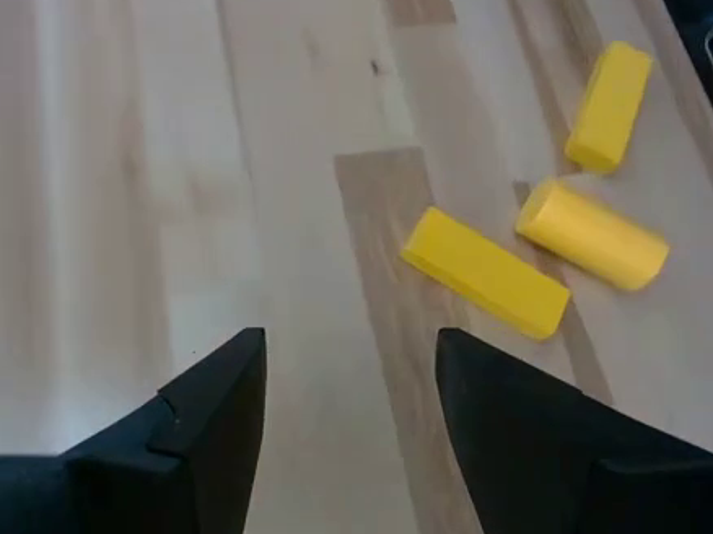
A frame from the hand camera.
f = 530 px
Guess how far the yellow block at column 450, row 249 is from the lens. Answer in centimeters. 23.6 centimeters
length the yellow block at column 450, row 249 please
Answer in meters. 0.074 meters
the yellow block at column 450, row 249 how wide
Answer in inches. 1.1 inches
